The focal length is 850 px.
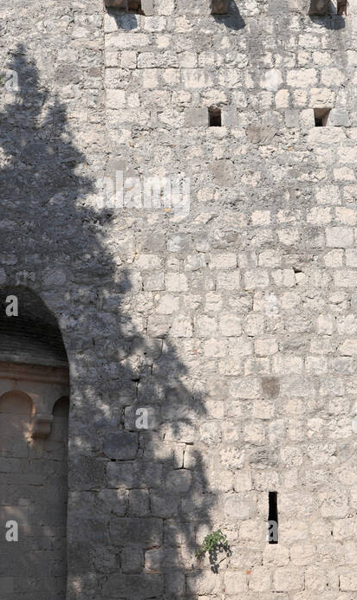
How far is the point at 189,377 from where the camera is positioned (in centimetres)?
860

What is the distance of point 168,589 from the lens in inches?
323

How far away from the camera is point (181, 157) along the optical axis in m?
8.99

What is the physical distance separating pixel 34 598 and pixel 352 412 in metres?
3.57

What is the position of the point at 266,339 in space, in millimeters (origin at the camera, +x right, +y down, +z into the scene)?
(879, 392, 8679)

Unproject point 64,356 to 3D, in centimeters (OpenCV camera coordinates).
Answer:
(-119, 58, 894)

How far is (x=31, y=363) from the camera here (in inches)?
334

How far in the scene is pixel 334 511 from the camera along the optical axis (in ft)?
27.5

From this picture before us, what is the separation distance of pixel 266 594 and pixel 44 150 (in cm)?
499

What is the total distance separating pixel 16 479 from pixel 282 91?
16.0 feet

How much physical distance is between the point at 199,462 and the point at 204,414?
1.52ft

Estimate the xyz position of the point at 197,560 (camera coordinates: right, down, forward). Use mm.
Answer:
(177, 2439, 8258)

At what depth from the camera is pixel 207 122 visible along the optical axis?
9.06 meters

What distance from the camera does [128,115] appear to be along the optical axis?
904cm

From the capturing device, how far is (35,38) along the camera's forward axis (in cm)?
941

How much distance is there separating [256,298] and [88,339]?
5.76 ft

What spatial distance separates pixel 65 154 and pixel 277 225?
7.87 feet

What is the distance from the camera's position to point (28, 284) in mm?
8862
